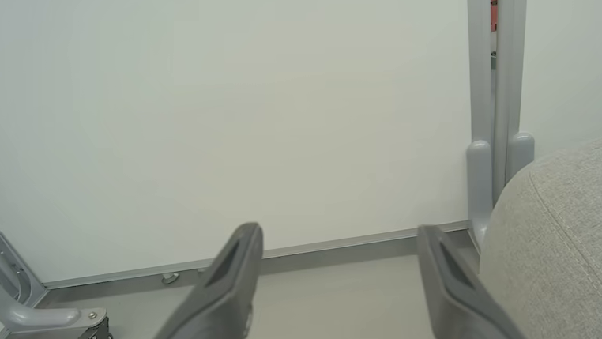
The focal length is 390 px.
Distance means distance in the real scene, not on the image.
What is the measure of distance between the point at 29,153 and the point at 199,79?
36.1cm

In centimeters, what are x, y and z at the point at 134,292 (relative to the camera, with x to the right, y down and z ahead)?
(-38.1, 28.5, 88.8)

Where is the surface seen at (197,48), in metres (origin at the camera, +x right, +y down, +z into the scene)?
(-0.154, -0.180, 0.608)

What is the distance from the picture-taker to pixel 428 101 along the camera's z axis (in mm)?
605

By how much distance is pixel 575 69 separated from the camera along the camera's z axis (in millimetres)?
555

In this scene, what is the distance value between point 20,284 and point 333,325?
68.7 cm

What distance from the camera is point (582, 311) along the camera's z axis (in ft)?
0.737

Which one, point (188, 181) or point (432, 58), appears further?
point (188, 181)

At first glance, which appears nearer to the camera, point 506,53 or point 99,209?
point 506,53

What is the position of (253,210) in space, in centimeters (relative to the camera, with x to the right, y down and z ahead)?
(-8.8, 7.9, 72.9)

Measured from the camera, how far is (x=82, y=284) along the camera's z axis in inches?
34.08

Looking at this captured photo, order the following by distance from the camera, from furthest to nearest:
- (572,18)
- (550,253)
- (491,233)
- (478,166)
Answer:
(478,166) → (572,18) → (491,233) → (550,253)

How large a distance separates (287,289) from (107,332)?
35.7 cm

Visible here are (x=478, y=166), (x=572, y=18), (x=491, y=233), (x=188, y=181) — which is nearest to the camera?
(x=491, y=233)

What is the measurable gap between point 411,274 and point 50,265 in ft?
2.504

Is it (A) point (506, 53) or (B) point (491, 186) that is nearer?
(A) point (506, 53)

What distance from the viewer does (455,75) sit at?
58.2 cm

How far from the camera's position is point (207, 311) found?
0.080 m

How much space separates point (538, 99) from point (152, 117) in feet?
2.026

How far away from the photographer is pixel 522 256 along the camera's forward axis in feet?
1.000

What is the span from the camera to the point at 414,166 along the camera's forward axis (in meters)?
0.655

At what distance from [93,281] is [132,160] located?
344 mm

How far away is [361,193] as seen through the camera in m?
0.688
